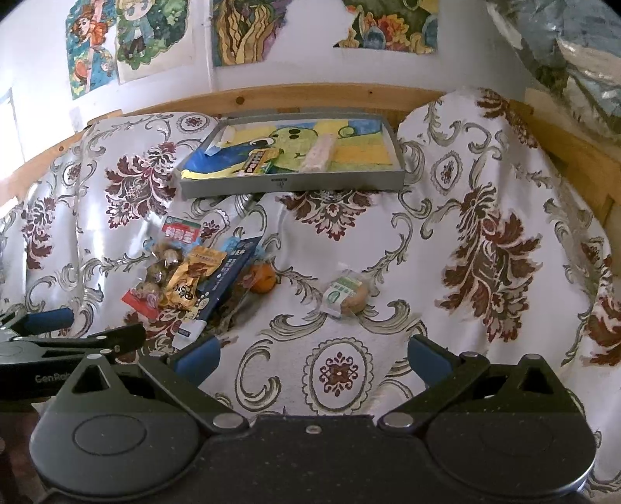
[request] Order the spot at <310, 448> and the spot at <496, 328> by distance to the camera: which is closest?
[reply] spot at <310, 448>
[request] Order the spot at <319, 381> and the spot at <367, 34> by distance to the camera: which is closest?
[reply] spot at <319, 381>
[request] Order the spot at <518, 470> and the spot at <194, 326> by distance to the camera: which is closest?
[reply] spot at <518, 470>
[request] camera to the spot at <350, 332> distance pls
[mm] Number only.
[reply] 286
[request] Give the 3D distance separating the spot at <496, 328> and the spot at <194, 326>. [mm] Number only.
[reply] 302
